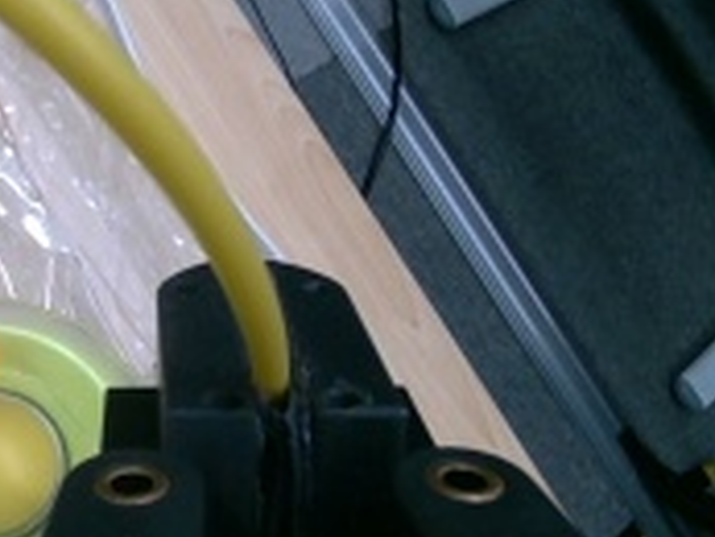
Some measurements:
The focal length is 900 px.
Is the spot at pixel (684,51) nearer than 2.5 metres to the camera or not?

yes

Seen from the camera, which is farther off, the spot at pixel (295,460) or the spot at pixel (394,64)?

spot at pixel (394,64)

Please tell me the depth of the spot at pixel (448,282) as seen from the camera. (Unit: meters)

1.46

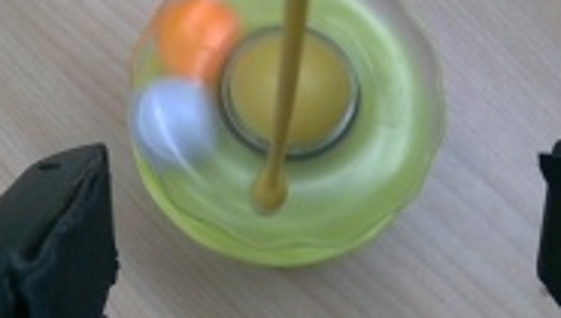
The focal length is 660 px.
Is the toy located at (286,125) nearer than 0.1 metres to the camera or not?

no

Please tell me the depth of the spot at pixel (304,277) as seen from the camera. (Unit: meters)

0.22

